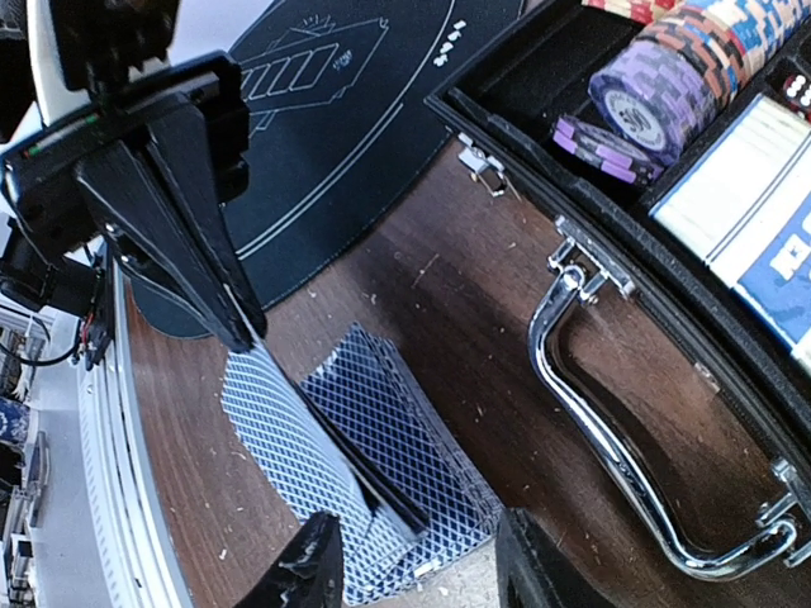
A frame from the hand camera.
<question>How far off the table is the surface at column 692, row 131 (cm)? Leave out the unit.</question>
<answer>3.0</answer>
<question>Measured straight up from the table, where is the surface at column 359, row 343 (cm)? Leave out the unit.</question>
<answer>1.9</answer>
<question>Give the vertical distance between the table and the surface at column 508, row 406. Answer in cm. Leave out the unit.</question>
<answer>0.0</answer>
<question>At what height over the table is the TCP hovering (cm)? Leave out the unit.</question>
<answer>5.2</answer>
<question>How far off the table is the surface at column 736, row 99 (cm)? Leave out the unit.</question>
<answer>2.5</answer>
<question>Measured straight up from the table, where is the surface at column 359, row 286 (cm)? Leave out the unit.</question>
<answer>0.0</answer>
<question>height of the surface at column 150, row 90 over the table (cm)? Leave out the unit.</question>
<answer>12.0</answer>
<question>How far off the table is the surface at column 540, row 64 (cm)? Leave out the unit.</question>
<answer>1.8</answer>
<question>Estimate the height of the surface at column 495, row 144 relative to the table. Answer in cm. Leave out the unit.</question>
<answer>3.2</answer>
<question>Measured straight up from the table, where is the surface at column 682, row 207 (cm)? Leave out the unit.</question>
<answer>2.7</answer>
